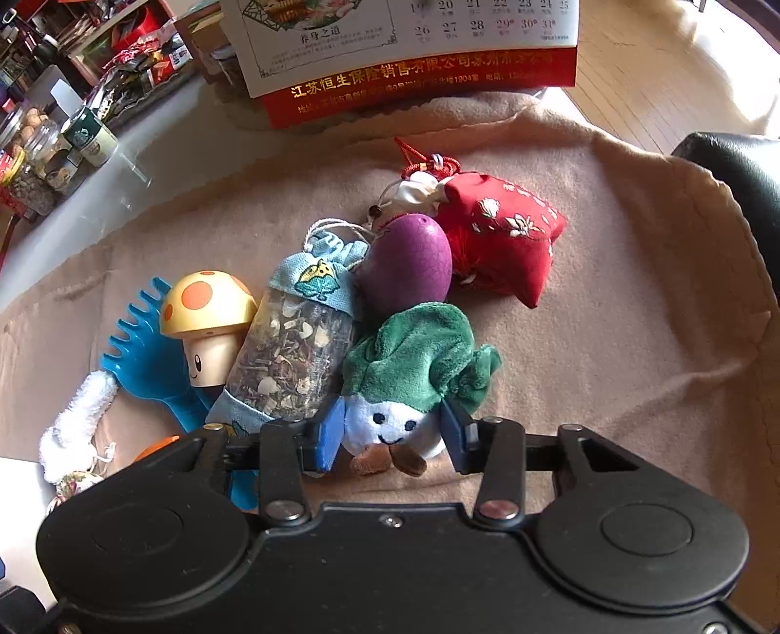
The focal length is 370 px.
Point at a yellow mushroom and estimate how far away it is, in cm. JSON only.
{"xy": [209, 309], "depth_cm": 16.4}
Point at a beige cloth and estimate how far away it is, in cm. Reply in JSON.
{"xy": [651, 340], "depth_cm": 17.5}
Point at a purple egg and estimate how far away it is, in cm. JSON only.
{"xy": [404, 269], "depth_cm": 15.5}
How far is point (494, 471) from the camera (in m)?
0.072
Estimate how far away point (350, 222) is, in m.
0.221
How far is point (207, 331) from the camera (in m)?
0.166
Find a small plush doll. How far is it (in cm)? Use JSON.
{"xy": [420, 357], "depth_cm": 13.8}
